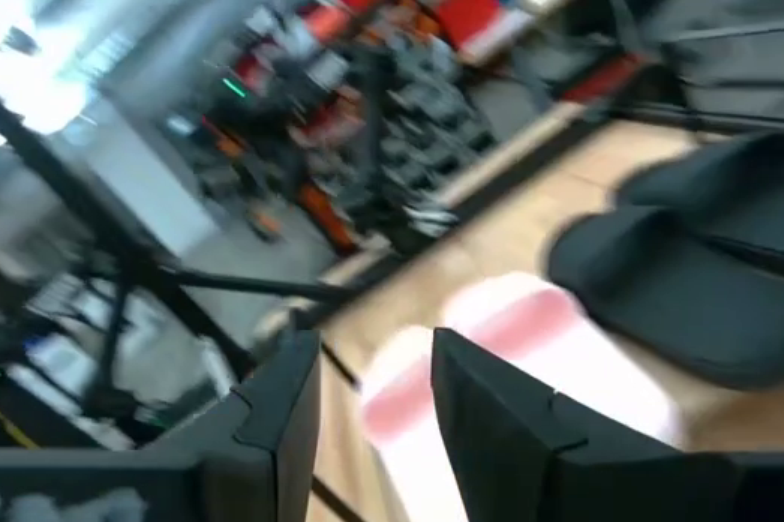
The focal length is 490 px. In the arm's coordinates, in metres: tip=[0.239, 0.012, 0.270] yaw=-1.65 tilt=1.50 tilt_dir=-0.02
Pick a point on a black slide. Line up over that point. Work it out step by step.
Black slide: at (663, 288)
Where the gripper would land: below the image
Error right in the image ≈ 0.118 m
Error up in the image ≈ 0.204 m
Image right, in the arm's axes = (cos(yaw), sin(yaw)) = (cos(-1.65), sin(-1.65)) = (-0.079, -0.997)
Image up, in the arm's axes = (-sin(yaw), cos(yaw)) = (0.997, -0.079)
Move = error right × image right + error up × image up = 0.118 × (-0.079, -0.997) + 0.204 × (0.997, -0.079) = (0.194, -0.134) m
New position = tip + move = (0.239, 0.012) + (0.194, -0.134) = (0.433, -0.122) m
Distance to move = √(0.194² + (-0.134)²) = 0.236 m
Lined up before moving (within 0.02 m)? 0.236 ≥ 0.02, so no
